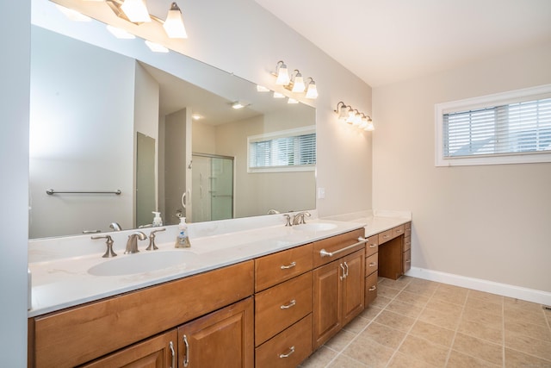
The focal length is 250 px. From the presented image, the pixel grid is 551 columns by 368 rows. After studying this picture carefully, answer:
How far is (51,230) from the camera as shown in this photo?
1.09m

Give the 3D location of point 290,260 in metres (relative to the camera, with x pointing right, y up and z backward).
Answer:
(0.09, -0.45, -1.44)

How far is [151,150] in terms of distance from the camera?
56.1 inches

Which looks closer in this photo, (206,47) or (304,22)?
(206,47)

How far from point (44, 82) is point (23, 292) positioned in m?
0.90

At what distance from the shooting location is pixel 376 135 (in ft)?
11.8

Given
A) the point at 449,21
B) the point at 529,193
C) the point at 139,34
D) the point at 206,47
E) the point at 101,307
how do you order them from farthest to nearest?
1. the point at 529,193
2. the point at 449,21
3. the point at 206,47
4. the point at 139,34
5. the point at 101,307

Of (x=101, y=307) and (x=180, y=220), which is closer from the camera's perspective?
(x=101, y=307)

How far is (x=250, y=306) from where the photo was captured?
3.97 feet

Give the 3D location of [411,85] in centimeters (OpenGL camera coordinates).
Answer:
(183, 132, -331)

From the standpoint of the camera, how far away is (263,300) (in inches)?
50.4

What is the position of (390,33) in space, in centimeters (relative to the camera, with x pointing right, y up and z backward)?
(109, 143, -234)

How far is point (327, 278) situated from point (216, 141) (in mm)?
1252

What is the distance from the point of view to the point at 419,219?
324 centimetres

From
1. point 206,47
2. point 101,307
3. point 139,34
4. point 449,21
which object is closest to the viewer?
point 101,307

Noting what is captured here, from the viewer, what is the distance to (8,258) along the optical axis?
619 millimetres

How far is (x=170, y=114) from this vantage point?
1.52 m

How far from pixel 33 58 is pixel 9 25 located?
55 cm

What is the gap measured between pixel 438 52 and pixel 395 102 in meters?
0.83

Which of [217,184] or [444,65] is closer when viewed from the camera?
[217,184]

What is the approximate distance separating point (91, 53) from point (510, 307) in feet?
12.8

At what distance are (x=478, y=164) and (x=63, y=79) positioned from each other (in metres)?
3.74

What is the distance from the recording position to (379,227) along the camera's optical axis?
103 inches
